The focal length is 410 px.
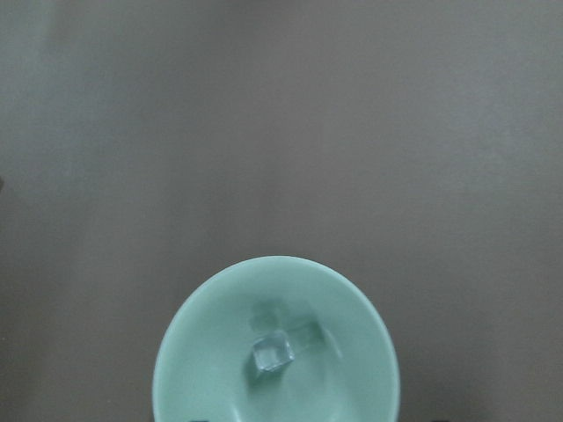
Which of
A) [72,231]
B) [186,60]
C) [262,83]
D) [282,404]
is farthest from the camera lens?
[186,60]

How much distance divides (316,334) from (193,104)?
232mm

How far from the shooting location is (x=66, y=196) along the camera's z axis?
1.171 ft

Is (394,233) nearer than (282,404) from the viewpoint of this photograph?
No

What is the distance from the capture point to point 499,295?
10.45 inches

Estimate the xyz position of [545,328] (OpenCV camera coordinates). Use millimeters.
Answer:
(165, 74, 253)

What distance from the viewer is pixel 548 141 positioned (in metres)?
0.302

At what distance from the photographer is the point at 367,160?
0.320 meters

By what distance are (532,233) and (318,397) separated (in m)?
0.182

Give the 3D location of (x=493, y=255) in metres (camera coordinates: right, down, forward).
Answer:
(0.144, 0.031, 0.276)

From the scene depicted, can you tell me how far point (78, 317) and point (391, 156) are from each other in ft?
0.889

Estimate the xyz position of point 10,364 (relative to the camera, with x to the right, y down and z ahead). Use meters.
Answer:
(-0.204, 0.116, 0.304)

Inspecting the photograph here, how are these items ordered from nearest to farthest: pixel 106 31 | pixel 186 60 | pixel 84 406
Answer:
pixel 84 406
pixel 186 60
pixel 106 31

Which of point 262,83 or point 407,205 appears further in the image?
point 262,83

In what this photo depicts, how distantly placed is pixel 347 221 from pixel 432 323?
91 mm

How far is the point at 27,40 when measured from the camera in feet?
1.483

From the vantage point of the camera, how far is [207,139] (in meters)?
0.355

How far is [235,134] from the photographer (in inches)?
13.85

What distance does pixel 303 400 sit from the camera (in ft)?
0.843

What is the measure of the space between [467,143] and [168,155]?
0.245 meters

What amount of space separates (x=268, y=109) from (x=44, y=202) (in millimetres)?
214

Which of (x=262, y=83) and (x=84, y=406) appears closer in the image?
(x=84, y=406)

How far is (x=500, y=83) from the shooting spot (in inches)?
12.89
